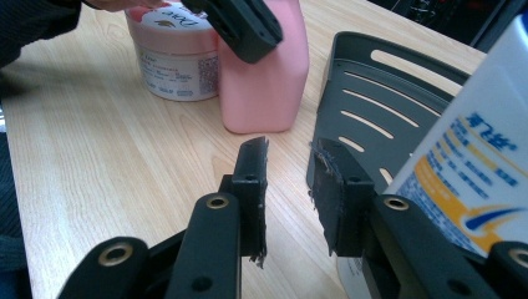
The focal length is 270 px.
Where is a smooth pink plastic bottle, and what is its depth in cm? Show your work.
Position in the image: (260, 87)
Opposite edges: (221, 67), (308, 65)
Apparent size = √((308 - 221)² + (67 - 65)²) = 87 px
Real size ≈ 6.6 cm
Depth = focal length × real size / apparent size = 270 × 6.6 / 87 = 20.5 cm
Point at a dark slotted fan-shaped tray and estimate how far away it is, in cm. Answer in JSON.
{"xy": [381, 107], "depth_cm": 28.7}
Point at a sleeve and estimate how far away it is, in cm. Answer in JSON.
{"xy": [35, 20], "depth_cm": 19.4}
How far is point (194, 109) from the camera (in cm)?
25.6
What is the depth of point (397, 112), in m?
0.29
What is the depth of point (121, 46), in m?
0.32
